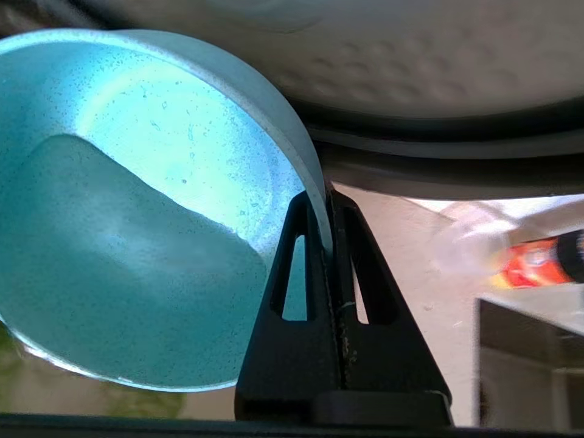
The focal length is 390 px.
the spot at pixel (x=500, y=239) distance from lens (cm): 55.2
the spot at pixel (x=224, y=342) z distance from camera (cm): 14.9
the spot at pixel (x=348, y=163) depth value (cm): 18.0
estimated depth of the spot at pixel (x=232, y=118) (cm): 14.1
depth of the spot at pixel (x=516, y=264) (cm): 51.1
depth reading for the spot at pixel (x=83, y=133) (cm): 14.5
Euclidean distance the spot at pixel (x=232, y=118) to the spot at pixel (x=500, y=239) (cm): 52.0
